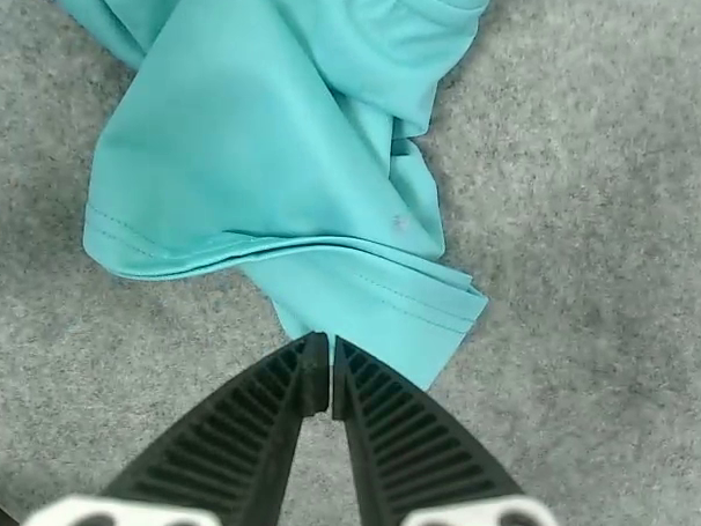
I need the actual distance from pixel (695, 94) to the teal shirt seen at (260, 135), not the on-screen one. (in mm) The distance is about 200 mm.
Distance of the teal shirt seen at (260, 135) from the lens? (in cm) About 20.0 cm from the camera.
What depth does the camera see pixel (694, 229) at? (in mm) It's roughly 254 mm from the lens.
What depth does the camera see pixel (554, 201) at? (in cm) Somewhere near 24.7 cm.
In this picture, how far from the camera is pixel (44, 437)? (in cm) Roughly 25.9 cm from the viewpoint.
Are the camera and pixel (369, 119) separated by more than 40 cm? nope
